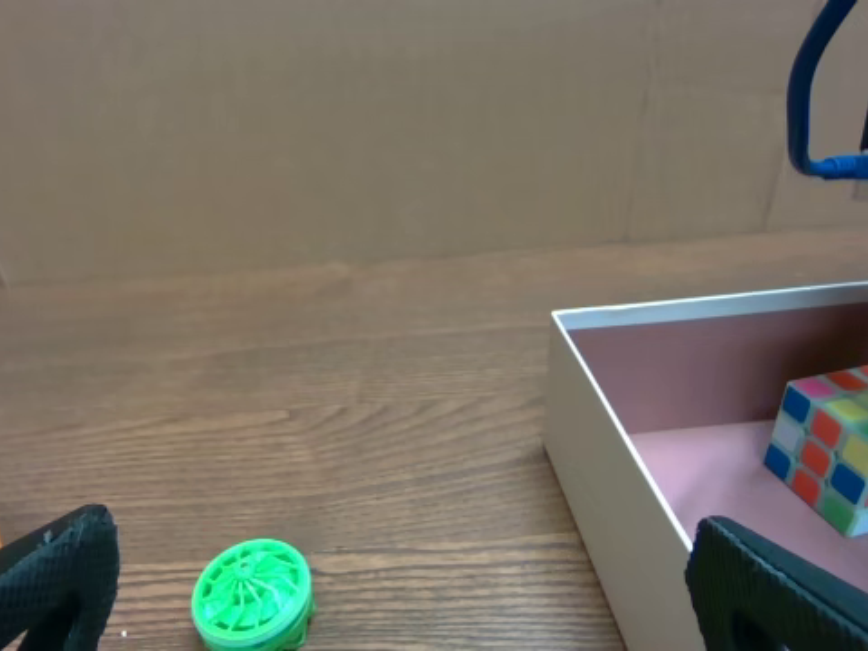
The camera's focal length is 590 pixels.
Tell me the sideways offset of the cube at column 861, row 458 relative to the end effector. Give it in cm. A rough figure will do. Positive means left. -21
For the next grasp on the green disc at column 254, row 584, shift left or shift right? left
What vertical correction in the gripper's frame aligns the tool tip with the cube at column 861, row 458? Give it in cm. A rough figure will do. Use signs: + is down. 10
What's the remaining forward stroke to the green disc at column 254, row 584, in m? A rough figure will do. 0.11
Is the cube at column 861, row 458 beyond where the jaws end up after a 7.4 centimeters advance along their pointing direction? Yes.
